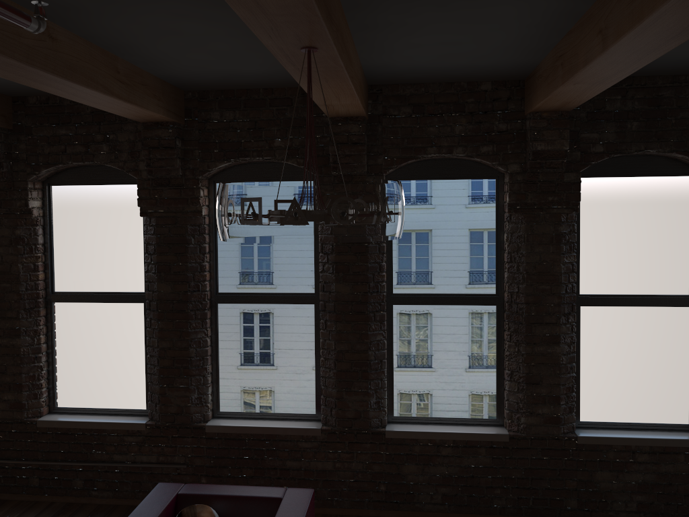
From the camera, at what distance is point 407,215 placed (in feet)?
15.8

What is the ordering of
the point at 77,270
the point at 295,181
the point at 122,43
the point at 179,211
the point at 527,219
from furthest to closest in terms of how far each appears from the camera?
the point at 77,270, the point at 179,211, the point at 527,219, the point at 122,43, the point at 295,181

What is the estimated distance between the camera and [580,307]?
4.68 metres

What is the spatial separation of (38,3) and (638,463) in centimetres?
483

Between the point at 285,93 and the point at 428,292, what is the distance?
6.40ft

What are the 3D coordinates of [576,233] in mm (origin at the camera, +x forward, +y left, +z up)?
(4654, -1815, -18)

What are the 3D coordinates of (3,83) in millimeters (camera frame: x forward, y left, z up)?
(4389, 2510, 1088)

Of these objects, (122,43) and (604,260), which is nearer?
(122,43)

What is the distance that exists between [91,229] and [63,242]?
0.28 metres

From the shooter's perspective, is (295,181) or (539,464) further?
(539,464)

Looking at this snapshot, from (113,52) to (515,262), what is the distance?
3177 millimetres

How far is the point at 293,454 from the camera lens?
189 inches

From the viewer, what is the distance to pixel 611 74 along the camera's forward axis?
3098mm

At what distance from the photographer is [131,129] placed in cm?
480

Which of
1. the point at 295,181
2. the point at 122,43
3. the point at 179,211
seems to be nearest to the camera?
the point at 295,181

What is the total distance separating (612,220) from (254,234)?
3435mm

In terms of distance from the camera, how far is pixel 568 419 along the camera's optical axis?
4.60 metres

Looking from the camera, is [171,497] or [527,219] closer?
[171,497]

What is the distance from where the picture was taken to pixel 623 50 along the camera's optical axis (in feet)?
8.59

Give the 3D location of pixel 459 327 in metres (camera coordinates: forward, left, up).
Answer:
(4.79, -0.93, -0.78)

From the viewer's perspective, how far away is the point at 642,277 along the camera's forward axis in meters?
4.65

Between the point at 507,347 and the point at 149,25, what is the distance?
11.2ft

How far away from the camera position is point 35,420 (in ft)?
16.5
